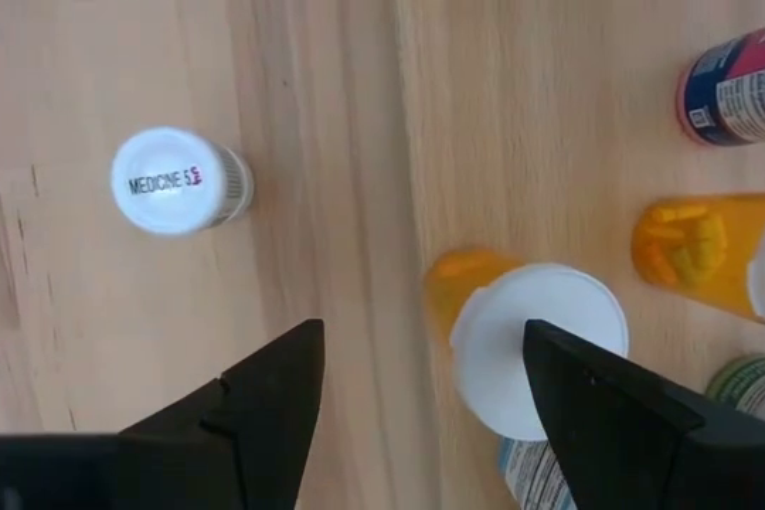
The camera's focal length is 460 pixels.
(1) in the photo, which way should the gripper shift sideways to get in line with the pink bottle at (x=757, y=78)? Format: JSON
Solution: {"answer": "right"}
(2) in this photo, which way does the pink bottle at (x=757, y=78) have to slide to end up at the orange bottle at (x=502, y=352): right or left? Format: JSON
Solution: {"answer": "left"}
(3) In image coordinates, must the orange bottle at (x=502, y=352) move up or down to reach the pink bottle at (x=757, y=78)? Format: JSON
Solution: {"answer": "up"}
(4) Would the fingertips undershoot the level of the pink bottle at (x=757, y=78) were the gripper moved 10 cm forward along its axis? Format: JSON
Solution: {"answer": false}
